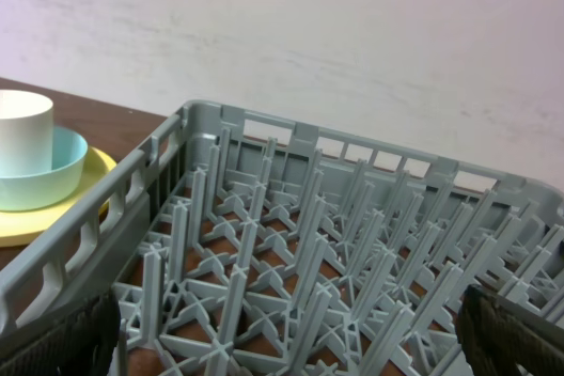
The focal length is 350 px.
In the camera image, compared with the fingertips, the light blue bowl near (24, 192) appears higher.
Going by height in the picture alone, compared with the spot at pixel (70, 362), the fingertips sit higher.
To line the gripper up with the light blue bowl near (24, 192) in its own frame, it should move 23.3 cm to the left and 5.9 cm down.
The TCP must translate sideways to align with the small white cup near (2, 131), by 24.6 cm to the left.
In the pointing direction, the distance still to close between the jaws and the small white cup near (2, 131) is 22.0 cm.
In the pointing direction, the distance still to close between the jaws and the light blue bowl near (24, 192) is 20.5 cm.
